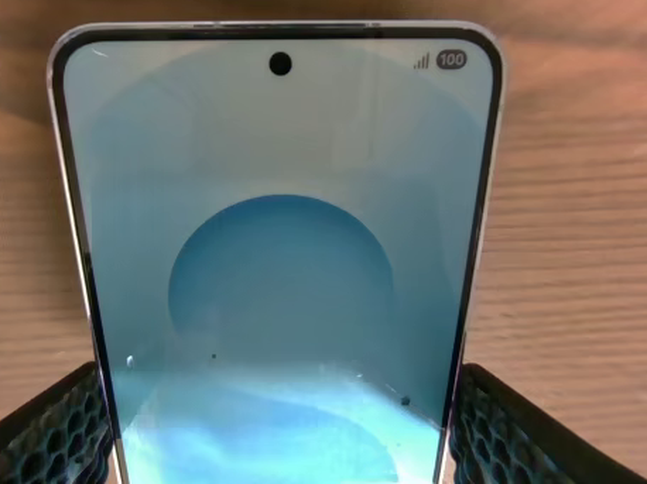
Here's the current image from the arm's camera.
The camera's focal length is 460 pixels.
(1) how much to nudge the hand left or right for the phone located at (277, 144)
(Unit: m) Reply in plain English.
Solution: It's 0.001 m right.
(2) In this picture, how far from the camera is the phone in m? Reply in plain English.
Solution: Looks like 0.073 m.
(3) In the gripper's frame, what's the up/down move from the current aim to the phone in m? Reply in plain English.
Solution: Estimate: 0.052 m up.
